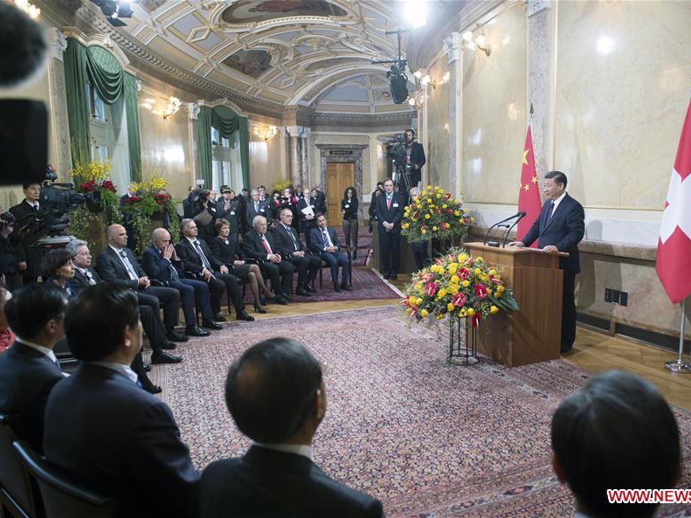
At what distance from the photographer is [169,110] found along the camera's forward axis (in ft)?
36.6

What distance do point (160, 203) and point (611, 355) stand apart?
658 centimetres

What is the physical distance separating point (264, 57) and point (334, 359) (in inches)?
447

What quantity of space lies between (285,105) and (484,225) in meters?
11.7

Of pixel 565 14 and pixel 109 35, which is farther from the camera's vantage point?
pixel 109 35

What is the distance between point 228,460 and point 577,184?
4985 millimetres

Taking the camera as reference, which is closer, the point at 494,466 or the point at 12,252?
the point at 494,466

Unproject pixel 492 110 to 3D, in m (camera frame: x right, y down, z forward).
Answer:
(1.83, -1.85, 6.66)

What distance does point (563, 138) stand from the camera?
5.39 m

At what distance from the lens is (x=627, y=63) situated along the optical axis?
4.60m

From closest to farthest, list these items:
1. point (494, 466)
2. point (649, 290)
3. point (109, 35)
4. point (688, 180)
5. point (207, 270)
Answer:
point (494, 466)
point (688, 180)
point (649, 290)
point (207, 270)
point (109, 35)

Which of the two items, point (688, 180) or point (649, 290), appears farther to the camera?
point (649, 290)

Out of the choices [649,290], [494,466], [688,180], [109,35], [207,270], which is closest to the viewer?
[494,466]

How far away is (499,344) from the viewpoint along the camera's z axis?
4.14m

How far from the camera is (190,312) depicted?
5203 millimetres

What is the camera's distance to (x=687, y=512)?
7.18 feet

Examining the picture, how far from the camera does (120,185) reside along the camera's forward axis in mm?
9422

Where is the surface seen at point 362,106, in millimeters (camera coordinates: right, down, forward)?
(597, -5446, 19071)

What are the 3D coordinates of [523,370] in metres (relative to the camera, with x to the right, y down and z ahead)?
(1.32, 0.83, 3.93)

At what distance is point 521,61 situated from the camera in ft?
19.4

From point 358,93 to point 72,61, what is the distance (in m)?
12.6

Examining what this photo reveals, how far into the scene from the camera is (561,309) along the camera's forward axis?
415 cm

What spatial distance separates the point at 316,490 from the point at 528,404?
2652mm
